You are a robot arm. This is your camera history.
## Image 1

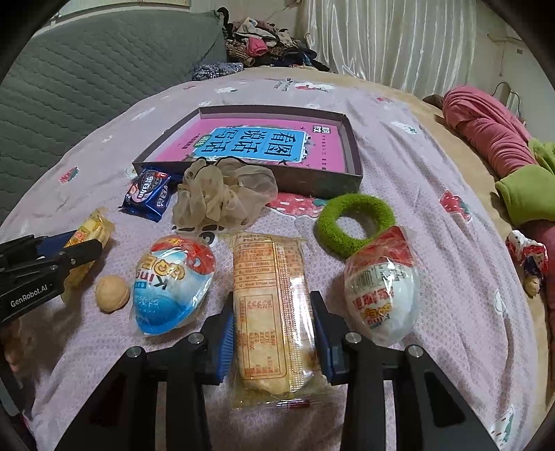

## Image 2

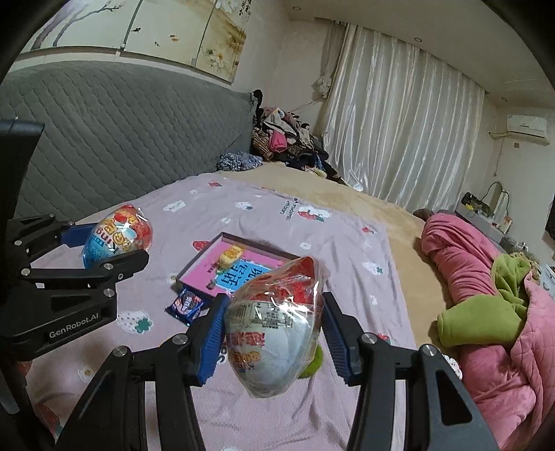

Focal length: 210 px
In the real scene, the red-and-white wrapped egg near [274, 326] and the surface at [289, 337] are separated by 0.3 inches, point to point.
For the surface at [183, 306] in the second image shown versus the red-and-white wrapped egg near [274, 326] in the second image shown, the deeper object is the surface at [183, 306] in the second image shown.
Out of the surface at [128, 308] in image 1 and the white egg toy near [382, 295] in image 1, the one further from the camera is the surface at [128, 308] in image 1.
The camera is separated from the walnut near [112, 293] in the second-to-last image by 5.2 inches.
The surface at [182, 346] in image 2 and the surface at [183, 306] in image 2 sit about 13.7 inches from each other.
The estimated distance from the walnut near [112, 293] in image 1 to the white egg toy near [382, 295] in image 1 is 7.6 inches.
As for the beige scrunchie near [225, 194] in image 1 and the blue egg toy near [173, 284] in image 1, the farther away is the beige scrunchie.
